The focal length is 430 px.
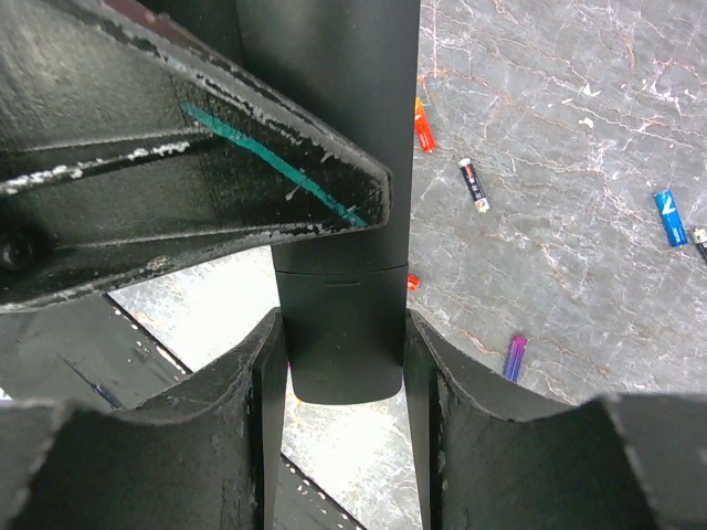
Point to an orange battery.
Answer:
[425,124]

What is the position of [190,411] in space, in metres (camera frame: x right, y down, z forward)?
(-0.026, 0.023, 0.069)

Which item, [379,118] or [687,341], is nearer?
[379,118]

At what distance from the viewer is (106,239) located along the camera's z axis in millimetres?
89

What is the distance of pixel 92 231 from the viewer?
87 millimetres

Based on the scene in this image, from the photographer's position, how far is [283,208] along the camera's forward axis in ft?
0.285

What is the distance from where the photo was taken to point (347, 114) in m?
0.095

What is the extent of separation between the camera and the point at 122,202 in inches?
3.25

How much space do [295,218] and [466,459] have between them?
0.054 meters

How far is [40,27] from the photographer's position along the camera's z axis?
62 millimetres

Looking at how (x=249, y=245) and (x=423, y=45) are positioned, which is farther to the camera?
(x=423, y=45)

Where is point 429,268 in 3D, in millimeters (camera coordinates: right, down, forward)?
(60, 2, 334)

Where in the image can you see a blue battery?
(671, 216)

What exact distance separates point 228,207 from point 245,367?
3.5 centimetres

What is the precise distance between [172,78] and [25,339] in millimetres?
388

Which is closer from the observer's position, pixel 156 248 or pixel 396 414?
pixel 156 248

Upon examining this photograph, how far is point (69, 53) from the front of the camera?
64mm

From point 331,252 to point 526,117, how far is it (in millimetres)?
281

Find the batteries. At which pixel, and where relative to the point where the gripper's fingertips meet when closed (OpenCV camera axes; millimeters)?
(474,183), offset (95, -80, 176)

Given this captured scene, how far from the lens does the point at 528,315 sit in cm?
32.7

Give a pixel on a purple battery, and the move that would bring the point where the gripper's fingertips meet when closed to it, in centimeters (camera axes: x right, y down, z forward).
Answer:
(516,358), offset (12.5, 5.1, 17.0)
